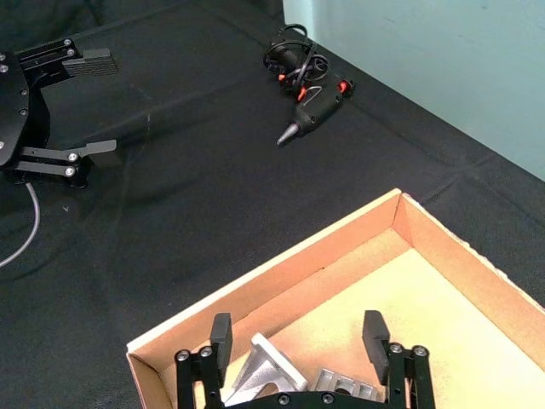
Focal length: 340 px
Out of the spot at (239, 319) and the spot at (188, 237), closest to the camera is the spot at (239, 319).
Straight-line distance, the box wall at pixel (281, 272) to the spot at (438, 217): 14.0 cm.
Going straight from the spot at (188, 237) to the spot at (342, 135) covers 18.1 cm.
